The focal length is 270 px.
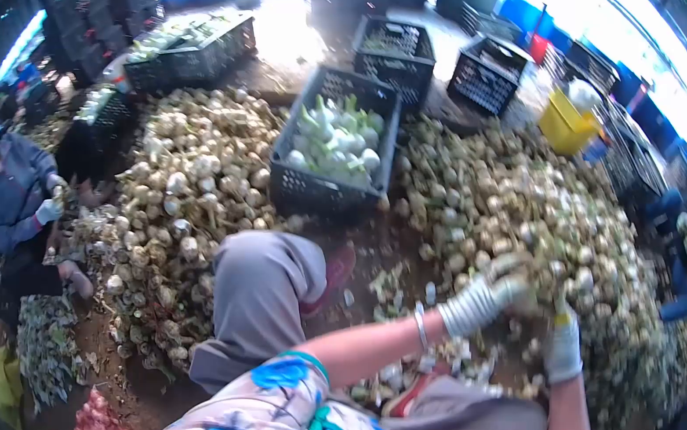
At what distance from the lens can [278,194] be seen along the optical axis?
2.546ft

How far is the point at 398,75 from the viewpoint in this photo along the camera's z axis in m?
1.094

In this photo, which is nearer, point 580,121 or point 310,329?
point 310,329

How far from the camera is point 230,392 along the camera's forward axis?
20.7 centimetres

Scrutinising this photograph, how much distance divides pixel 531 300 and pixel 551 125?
1.365 meters

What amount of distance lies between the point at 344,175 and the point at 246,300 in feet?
1.718

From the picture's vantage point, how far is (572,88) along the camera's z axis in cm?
85.8

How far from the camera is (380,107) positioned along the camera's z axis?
902mm

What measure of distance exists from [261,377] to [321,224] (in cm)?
62.6

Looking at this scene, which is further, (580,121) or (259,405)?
(580,121)

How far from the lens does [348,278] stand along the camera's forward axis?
78.2 centimetres

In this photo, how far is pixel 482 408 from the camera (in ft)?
0.973

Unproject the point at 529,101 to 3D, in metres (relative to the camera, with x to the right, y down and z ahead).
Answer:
(1.135, -0.721, 1.269)

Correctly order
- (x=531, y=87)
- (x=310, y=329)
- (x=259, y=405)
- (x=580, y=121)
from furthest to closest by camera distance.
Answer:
(x=531, y=87), (x=580, y=121), (x=310, y=329), (x=259, y=405)

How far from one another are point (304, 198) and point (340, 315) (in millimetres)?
351

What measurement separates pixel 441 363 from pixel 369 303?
0.280m

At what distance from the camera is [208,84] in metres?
1.049

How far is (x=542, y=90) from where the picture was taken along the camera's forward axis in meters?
1.462

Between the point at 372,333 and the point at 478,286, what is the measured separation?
5.88 inches

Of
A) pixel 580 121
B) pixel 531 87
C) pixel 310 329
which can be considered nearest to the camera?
pixel 310 329

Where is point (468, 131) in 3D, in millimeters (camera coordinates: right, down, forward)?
(512, -353, 996)

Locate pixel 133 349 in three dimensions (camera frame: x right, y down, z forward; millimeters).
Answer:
(-709, 434, 611)
